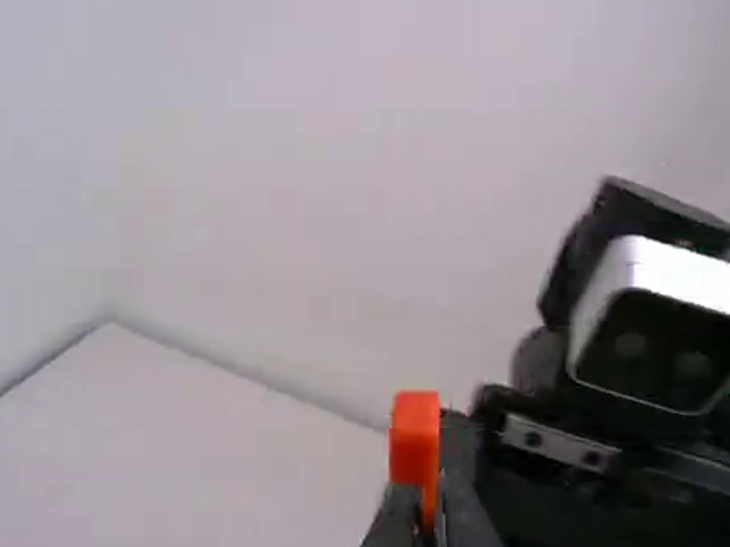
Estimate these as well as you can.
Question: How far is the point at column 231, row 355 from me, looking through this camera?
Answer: about 1.01m

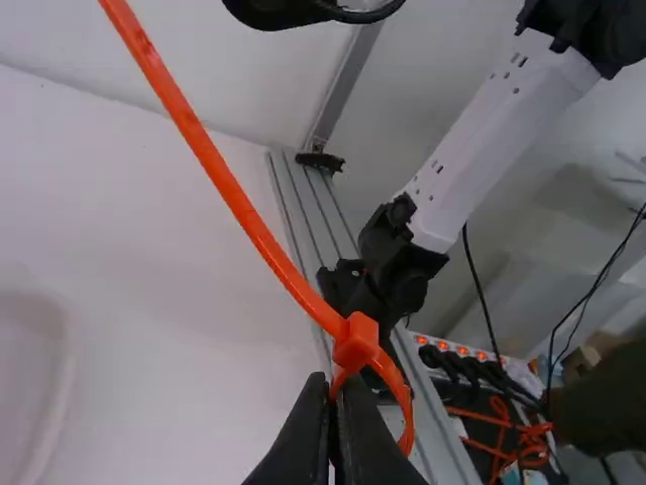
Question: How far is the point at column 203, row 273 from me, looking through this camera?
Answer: about 0.50m

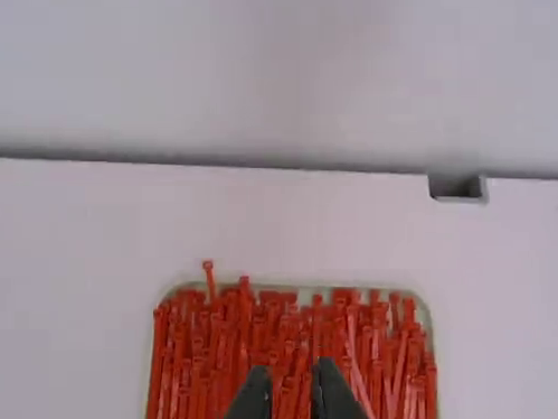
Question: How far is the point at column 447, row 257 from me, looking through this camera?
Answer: about 0.45m

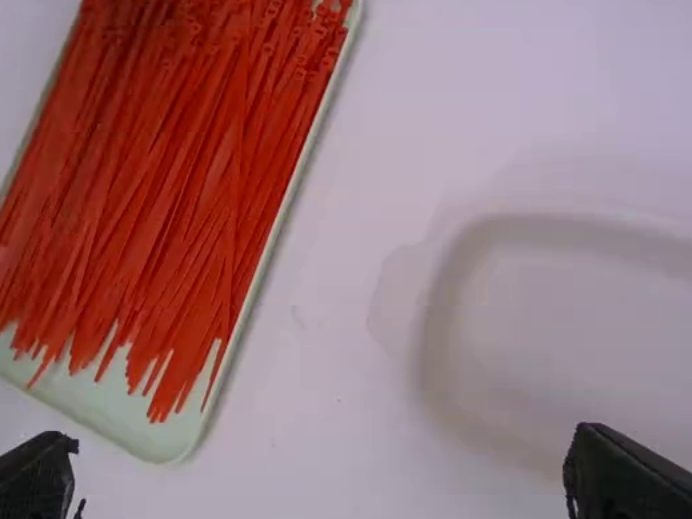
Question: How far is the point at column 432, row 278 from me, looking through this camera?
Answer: about 0.29m

